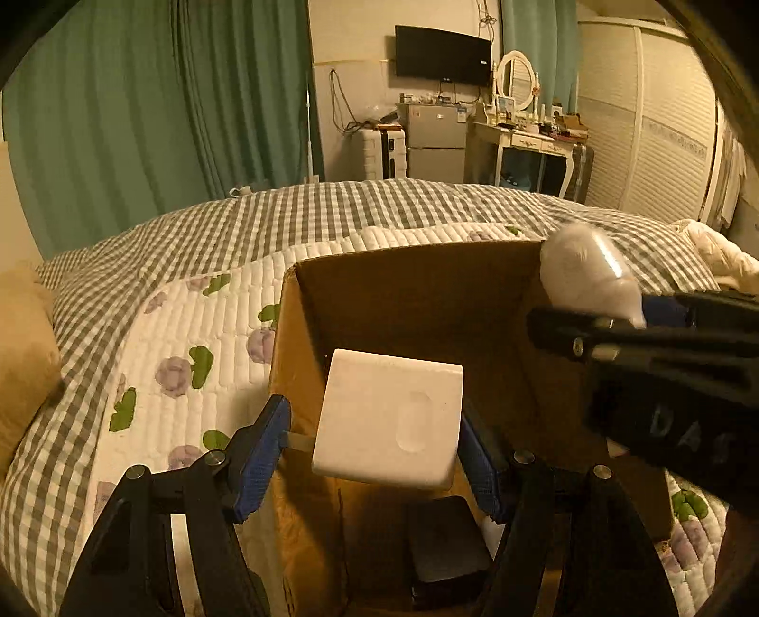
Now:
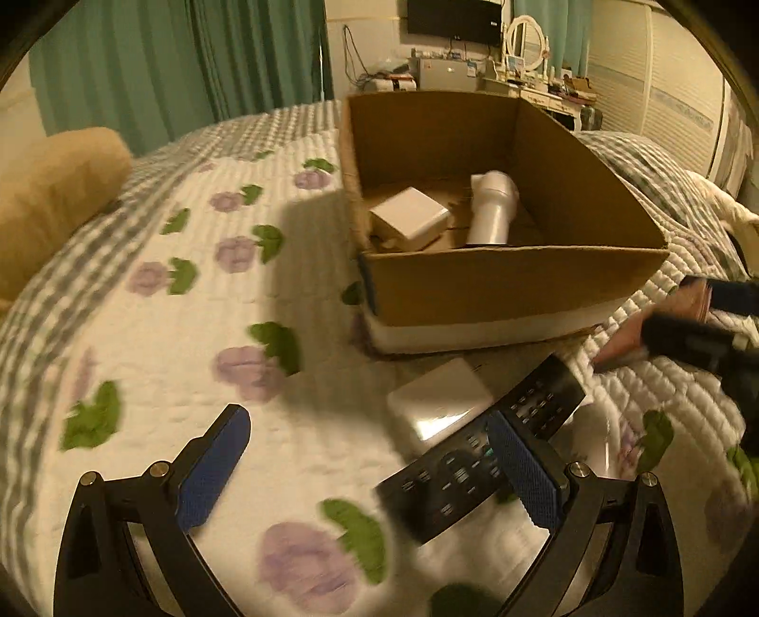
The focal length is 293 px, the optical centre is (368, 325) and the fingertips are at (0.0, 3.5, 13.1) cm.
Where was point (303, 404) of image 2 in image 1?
out of view
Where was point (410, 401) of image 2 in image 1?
out of view
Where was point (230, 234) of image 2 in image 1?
[179, 438]
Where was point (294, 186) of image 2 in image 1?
[247, 357]
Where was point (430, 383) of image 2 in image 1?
out of view
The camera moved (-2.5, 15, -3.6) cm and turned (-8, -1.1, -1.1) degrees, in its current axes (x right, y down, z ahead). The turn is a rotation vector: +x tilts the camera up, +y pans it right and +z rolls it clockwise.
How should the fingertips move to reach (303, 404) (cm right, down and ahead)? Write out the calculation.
Match in image 1: out of view, so can't triangulate
Estimated depth ≈ 16.3 cm
Right of the camera ≈ -3.7 cm
Down from the camera ≈ 4.6 cm
Offset = (right, down, depth) - fingertips = (-3.7, 4.6, 16.3) - (0.0, 3.5, 13.1) = (-3.7, 1.1, 3.2) cm
Would the fingertips close on that exact spot? no
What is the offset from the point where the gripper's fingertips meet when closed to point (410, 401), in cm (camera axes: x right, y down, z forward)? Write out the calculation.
Match in image 1: out of view, so can't triangulate
Estimated depth ≈ 15.9 cm
Right of the camera = (x - centre x) · depth / focal length = (410 - 368) · 15.9 / 293 = 2.3 cm
Down from the camera = (y - centre y) · depth / focal length = (401 - 325) · 15.9 / 293 = 4.1 cm
Offset = (right, down, depth) - fingertips = (2.3, 4.1, 15.9) - (0.0, 3.5, 13.1) = (2.3, 0.6, 2.8) cm
Would the fingertips close on that exact spot? no
